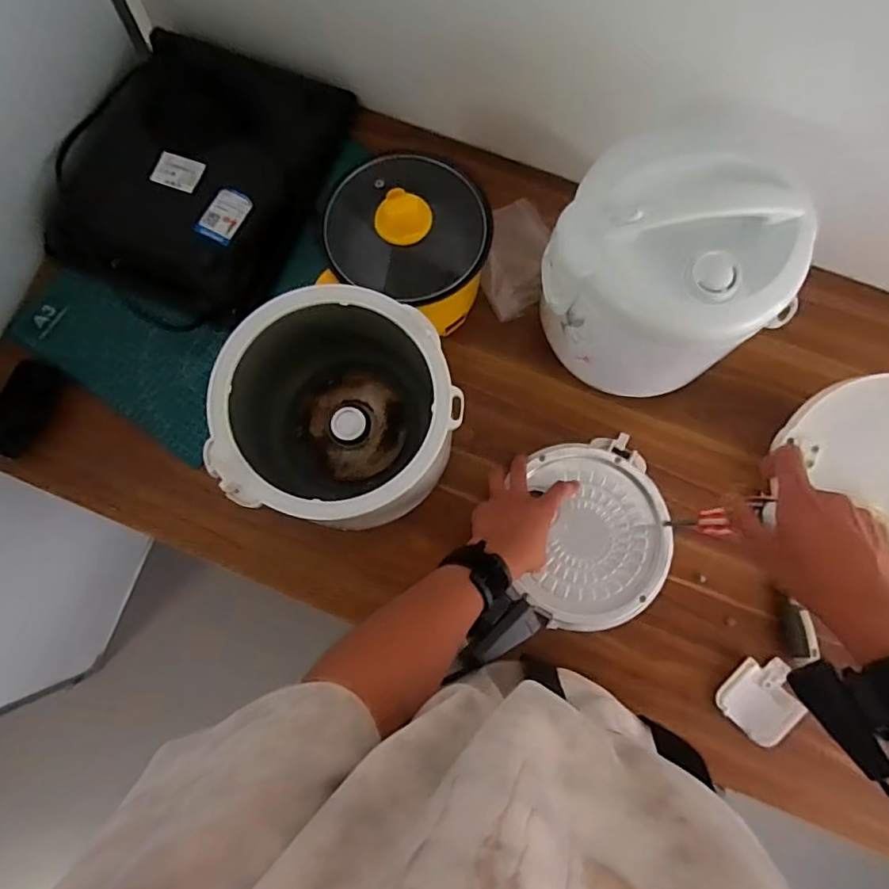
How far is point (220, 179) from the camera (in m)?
0.647
